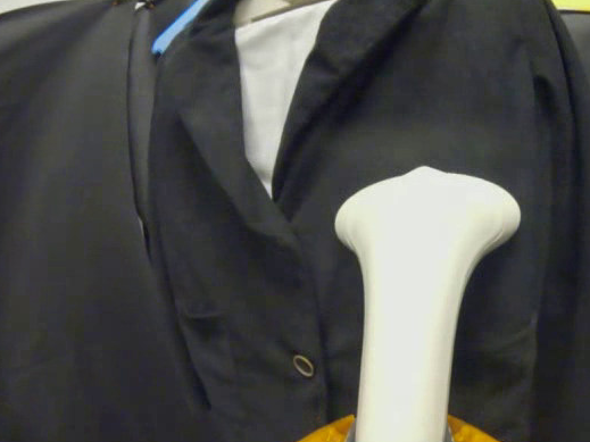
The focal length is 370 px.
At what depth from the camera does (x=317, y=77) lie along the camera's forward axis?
235 millimetres

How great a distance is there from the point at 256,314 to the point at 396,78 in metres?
0.234

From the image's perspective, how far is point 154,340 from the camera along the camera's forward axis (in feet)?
3.106

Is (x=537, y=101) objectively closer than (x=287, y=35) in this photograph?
Yes

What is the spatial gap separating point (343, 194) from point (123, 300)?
864 millimetres

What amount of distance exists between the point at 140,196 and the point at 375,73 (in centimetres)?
86.4

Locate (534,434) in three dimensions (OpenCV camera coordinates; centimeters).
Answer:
(19.5, 21.1, 21.1)

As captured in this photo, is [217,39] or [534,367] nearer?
[534,367]

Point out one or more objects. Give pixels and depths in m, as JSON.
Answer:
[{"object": "black jacket", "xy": [439, 86], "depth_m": 0.216}, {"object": "garment steamer", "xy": [412, 313], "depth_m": 0.123}]

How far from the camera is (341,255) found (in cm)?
25.6

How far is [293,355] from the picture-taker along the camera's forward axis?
28.2cm

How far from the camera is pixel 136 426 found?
864 mm

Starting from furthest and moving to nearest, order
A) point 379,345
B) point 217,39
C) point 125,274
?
point 125,274
point 217,39
point 379,345

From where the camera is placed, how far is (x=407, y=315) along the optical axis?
12.3 cm

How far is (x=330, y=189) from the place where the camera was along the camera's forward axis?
0.256 metres

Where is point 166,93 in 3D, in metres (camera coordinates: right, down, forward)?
(-0.132, -0.141, 0.316)

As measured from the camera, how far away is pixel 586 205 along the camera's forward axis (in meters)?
0.193

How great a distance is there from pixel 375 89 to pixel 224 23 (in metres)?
0.185
